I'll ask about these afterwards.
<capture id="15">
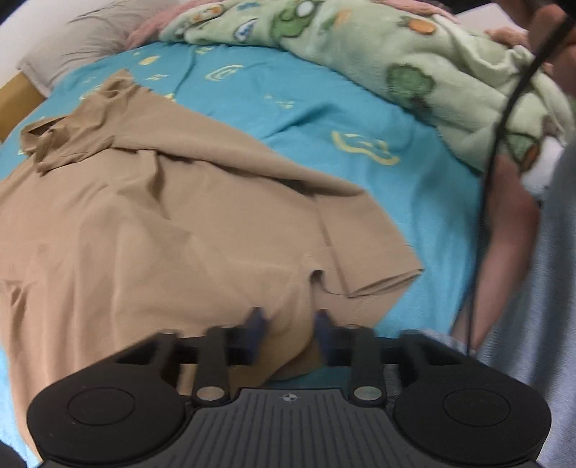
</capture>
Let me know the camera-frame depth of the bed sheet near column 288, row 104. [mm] 344
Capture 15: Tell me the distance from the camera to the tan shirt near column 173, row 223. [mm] 191
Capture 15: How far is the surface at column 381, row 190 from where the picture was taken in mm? 222
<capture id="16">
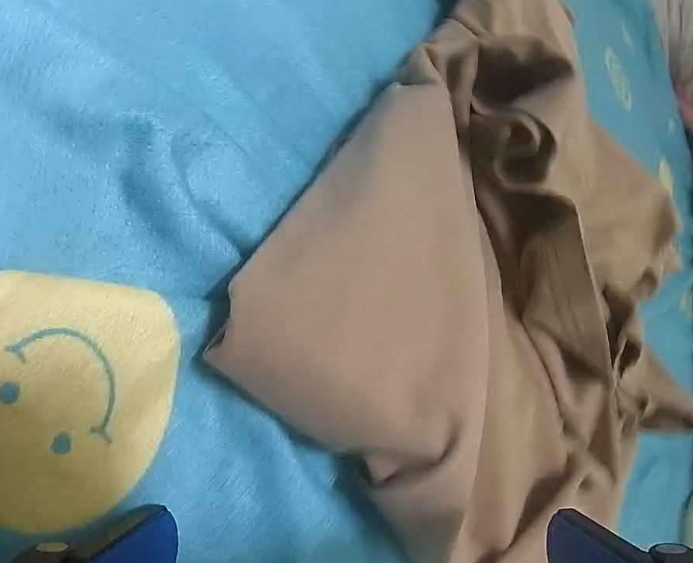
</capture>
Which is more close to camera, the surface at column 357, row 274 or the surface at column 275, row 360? surface at column 275, row 360
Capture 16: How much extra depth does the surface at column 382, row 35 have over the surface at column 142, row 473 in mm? 131
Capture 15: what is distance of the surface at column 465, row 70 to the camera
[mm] 251
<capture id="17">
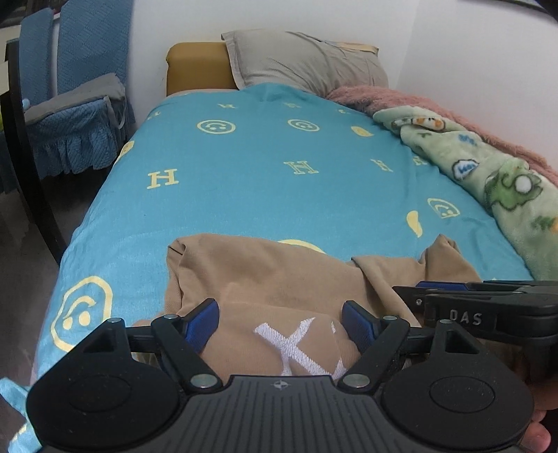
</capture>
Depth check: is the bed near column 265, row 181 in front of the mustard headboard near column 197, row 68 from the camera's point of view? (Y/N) Y
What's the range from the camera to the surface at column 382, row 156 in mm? 526
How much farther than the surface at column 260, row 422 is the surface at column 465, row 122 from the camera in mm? 560
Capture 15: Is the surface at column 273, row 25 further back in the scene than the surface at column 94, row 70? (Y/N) N
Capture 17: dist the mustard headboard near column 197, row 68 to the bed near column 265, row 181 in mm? 754
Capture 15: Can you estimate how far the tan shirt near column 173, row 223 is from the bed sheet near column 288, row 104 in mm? 258
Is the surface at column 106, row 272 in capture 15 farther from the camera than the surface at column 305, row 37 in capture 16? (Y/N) N
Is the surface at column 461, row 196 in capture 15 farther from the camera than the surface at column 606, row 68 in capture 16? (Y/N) N
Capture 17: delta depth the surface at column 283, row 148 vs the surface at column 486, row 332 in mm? 329
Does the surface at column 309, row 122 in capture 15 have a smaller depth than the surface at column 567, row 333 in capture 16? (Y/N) N
